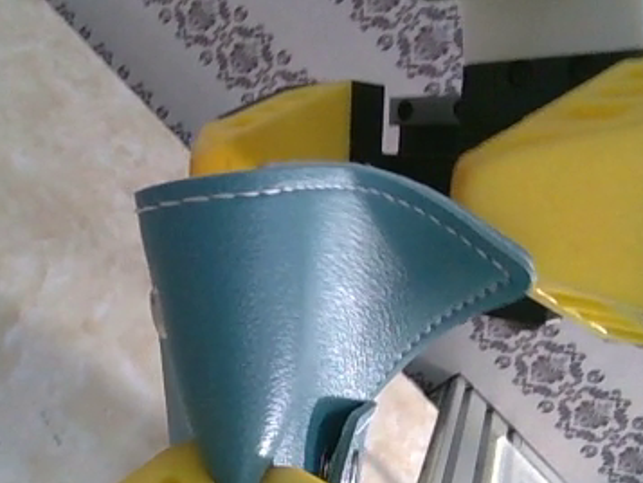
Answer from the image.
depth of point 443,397 27.7 inches
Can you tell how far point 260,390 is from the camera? 3.3 inches
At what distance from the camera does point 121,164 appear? 22.1 inches
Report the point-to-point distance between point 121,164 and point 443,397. 14.9 inches
